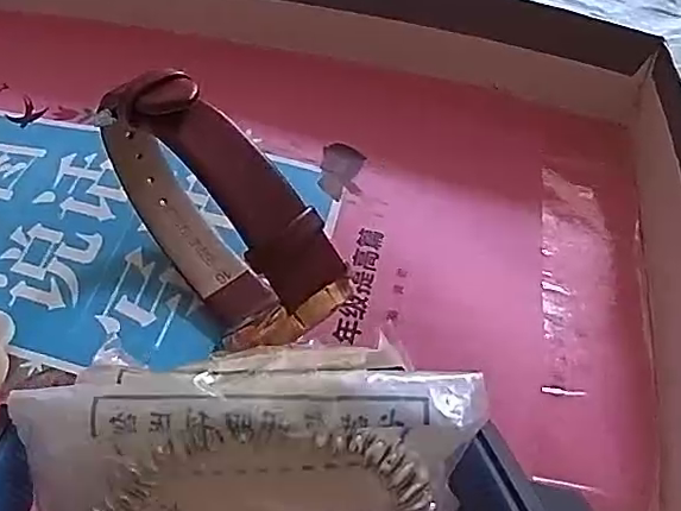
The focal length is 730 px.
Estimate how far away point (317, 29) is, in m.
0.25
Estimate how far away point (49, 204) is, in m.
0.20
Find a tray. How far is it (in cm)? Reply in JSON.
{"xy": [499, 161], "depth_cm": 22.0}
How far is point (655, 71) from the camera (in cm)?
21.2
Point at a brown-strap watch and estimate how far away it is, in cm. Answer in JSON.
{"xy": [289, 284], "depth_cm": 14.4}
